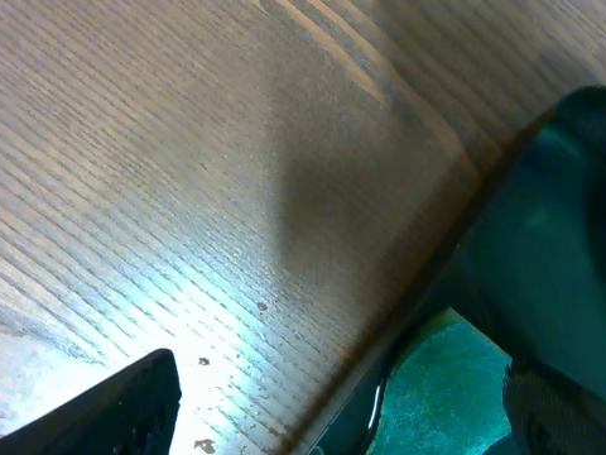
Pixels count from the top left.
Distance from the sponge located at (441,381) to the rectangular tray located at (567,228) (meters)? 0.110m
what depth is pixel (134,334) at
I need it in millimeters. 203mm
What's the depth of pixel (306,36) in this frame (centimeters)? 20.4cm
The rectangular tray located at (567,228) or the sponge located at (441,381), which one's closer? the sponge
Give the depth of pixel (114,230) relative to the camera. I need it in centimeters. 20.2cm
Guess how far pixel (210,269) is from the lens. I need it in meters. 0.203m
